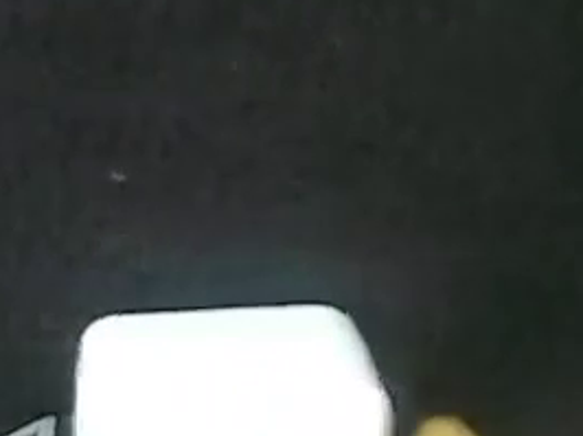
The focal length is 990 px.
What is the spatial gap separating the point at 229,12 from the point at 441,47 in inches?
0.80

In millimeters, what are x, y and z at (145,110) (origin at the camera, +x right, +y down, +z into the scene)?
(-14, -10, 97)

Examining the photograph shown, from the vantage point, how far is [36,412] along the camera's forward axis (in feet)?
0.349

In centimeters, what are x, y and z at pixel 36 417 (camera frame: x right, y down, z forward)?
(-2.8, 2.2, 10.7)

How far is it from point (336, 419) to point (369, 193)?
2.4cm

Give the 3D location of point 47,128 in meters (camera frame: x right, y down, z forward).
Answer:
(-0.024, -0.009, 0.096)

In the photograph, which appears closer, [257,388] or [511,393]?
[257,388]

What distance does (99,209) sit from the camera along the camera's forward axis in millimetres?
99

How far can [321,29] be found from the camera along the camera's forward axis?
97 millimetres

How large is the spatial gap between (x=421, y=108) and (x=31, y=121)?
0.038 m

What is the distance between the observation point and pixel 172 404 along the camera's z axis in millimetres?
90

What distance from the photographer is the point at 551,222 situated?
0.353 ft

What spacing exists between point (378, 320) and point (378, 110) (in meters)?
0.023

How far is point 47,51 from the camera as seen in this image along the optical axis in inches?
3.67

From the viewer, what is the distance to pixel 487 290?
109 mm

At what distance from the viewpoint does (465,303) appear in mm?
109

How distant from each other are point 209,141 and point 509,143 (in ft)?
0.096

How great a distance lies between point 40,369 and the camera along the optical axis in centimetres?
10.5

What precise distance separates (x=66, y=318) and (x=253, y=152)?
2.6 cm
